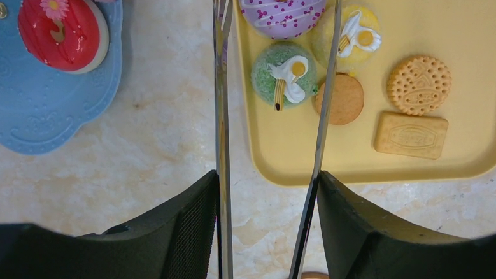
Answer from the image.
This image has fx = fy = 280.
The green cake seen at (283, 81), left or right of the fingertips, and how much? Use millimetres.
right: 11

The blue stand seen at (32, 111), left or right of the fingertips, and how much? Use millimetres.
left: 234

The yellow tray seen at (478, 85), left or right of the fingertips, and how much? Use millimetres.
right: 176

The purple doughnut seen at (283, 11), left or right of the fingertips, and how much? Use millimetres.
right: 11

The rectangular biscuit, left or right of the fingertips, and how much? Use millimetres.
right: 123

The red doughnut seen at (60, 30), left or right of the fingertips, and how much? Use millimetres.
left: 170

